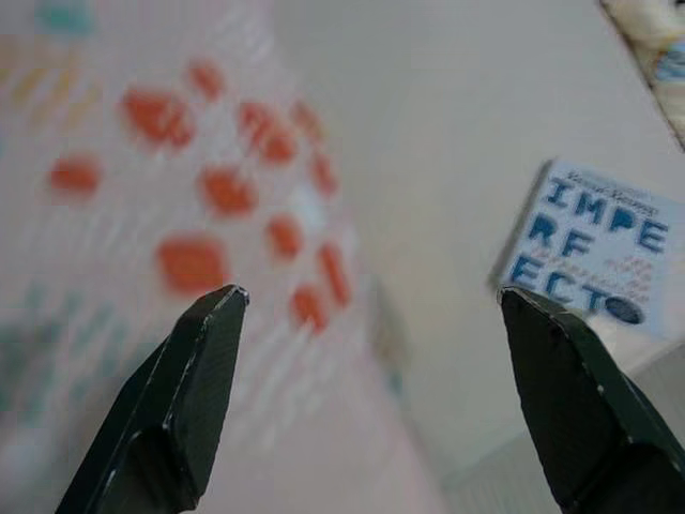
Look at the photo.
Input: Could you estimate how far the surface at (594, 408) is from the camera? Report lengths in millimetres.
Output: It's roughly 72 millimetres from the lens.
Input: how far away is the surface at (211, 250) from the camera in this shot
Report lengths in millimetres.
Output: 194 millimetres or so.
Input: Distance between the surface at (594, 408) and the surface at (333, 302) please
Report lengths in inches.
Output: My estimate is 6.0 inches.
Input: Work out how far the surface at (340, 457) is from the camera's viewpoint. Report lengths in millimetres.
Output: 176 millimetres from the camera.
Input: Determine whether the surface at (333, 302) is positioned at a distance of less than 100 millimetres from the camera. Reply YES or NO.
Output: NO
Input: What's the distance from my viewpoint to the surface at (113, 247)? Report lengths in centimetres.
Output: It's roughly 17.5 centimetres from the lens.
